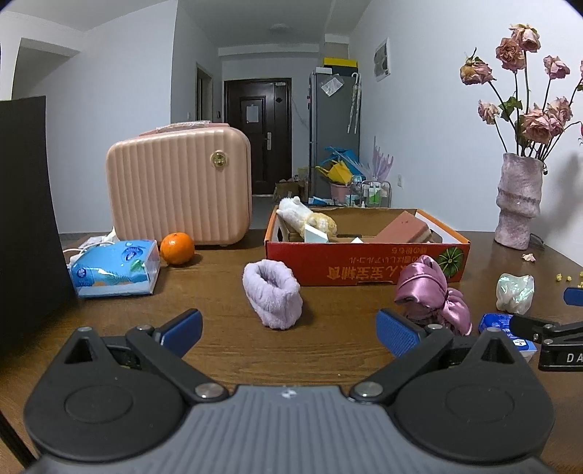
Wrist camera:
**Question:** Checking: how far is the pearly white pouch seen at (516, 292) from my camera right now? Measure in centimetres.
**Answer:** 28.0 cm

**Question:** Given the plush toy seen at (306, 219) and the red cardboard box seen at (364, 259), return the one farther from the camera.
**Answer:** The plush toy

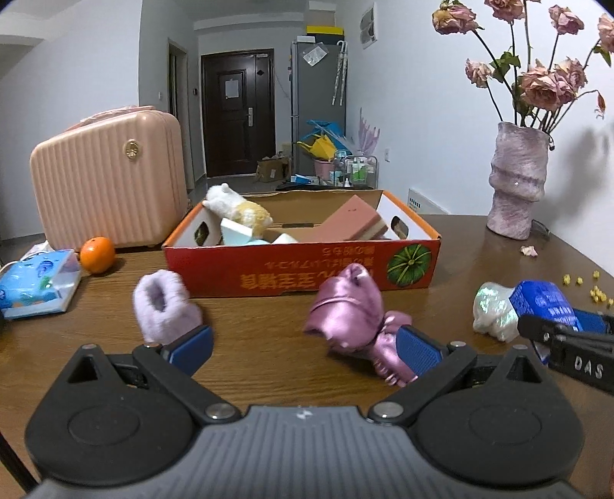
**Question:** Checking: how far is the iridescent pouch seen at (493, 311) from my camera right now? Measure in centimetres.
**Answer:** 24.1 cm

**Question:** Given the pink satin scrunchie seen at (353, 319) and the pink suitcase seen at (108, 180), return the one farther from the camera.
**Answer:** The pink suitcase

